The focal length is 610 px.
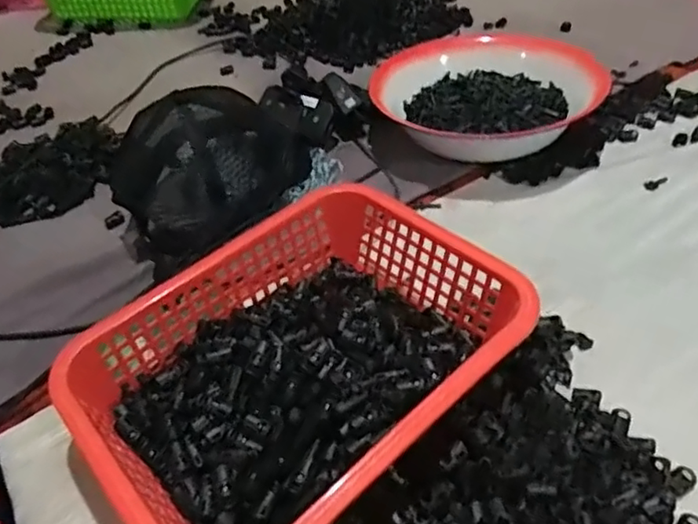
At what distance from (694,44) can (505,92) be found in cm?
35.1

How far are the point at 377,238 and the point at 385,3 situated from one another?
53.7cm

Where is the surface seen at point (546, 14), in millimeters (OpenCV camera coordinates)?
(311, -394, 983)

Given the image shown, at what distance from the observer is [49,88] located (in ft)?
2.751

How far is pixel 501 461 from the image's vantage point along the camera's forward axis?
39.1cm

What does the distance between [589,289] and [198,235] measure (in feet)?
1.173

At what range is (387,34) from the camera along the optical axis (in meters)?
0.897

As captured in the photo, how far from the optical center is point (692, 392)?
1.566ft

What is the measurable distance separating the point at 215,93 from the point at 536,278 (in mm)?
370

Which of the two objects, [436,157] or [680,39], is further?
[680,39]

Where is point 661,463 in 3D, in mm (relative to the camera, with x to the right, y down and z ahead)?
(208, 135, 425)

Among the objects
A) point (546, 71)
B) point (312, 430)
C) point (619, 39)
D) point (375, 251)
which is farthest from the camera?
point (619, 39)

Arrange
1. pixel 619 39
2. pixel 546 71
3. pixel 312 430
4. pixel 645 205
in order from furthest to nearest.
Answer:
pixel 619 39, pixel 546 71, pixel 645 205, pixel 312 430

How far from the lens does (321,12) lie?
3.058ft

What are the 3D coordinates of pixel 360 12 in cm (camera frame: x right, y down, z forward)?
(1.6, -37.2, 90.4)

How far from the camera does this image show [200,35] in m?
0.948

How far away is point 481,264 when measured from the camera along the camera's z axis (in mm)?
463

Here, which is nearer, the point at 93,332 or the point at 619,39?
the point at 93,332

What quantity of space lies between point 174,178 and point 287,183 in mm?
152

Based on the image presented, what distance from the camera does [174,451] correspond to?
409 mm

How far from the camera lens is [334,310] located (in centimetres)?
50.6

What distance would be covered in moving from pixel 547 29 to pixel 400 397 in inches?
28.41

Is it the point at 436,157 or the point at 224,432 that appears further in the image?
the point at 436,157
